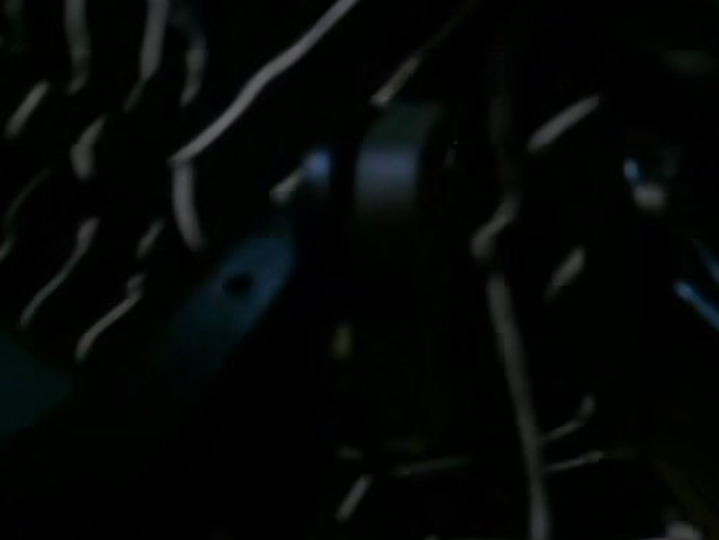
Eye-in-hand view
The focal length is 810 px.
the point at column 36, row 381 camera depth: 32.4 cm
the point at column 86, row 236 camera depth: 31.2 cm
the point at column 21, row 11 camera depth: 33.1 cm
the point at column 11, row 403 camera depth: 32.7 cm
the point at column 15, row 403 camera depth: 32.6 cm
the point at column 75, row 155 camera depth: 31.4 cm
